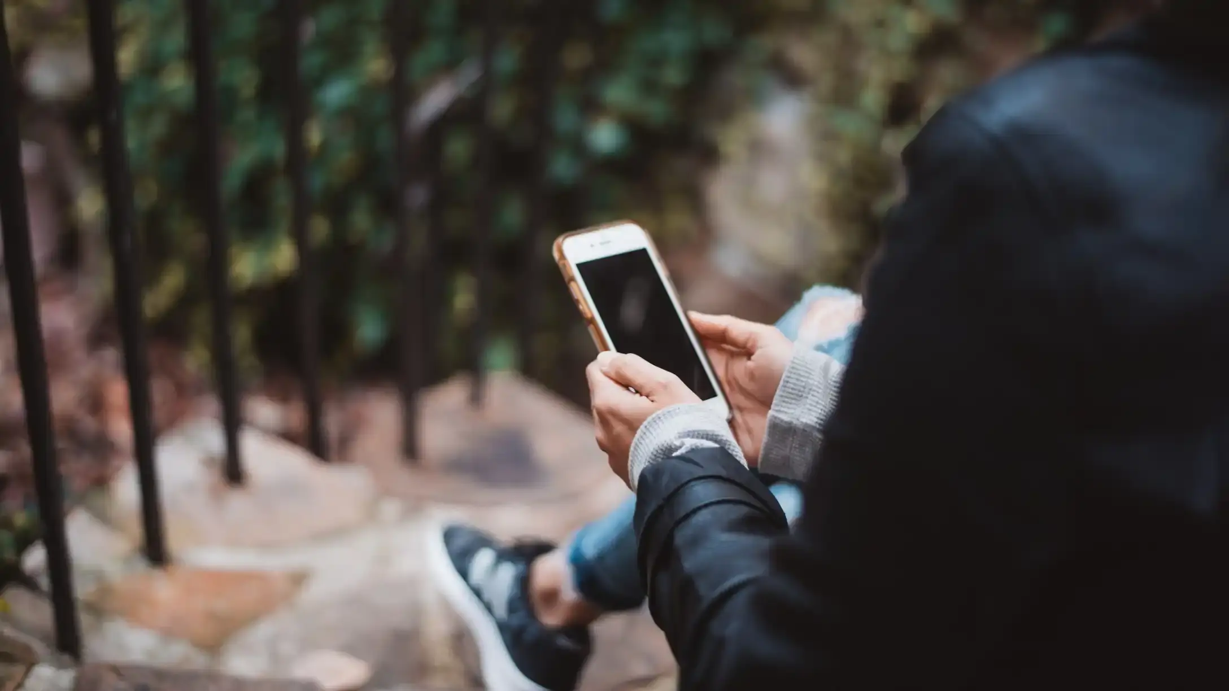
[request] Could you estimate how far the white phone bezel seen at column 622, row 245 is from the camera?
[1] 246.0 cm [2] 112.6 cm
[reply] 2
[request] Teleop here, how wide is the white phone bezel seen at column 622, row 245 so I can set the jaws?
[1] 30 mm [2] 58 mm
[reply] 2
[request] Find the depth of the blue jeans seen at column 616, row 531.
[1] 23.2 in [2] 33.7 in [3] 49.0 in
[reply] 3
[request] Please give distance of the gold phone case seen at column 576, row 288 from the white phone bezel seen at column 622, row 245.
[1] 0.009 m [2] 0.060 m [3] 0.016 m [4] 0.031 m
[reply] 2
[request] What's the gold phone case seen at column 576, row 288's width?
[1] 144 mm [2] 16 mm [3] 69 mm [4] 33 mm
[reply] 3
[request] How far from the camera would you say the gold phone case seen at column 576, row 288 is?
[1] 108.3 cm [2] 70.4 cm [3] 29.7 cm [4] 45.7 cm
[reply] 1
